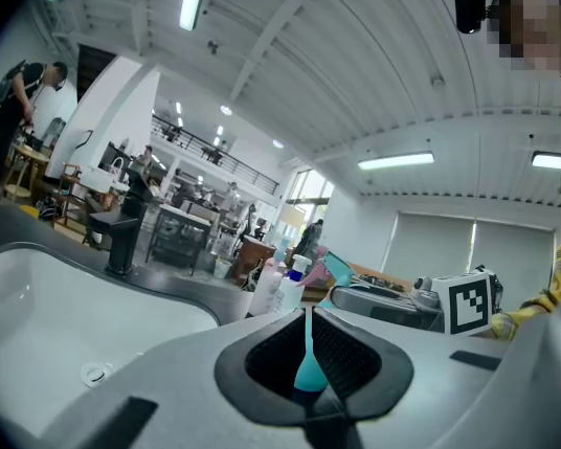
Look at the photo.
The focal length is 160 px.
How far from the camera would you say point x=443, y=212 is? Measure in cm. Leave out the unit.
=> 221.9
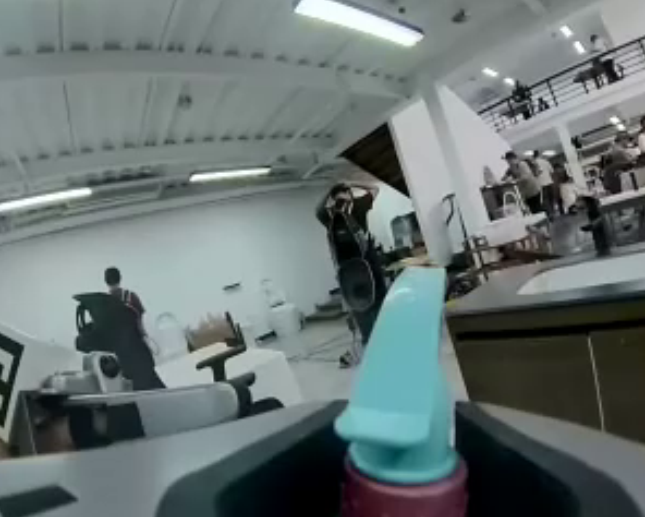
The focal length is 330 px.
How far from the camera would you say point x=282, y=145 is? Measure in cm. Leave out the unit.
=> 467.0
